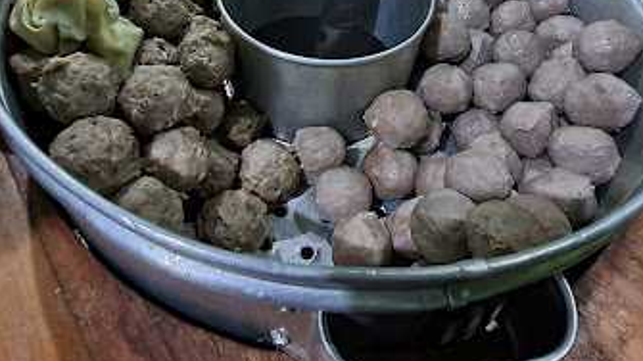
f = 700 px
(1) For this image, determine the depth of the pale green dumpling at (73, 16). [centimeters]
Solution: about 34.4 centimeters
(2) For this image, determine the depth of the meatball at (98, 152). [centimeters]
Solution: about 31.4 centimeters
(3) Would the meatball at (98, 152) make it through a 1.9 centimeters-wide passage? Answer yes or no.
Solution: no
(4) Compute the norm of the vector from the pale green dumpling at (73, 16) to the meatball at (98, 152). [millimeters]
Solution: about 74 millimeters
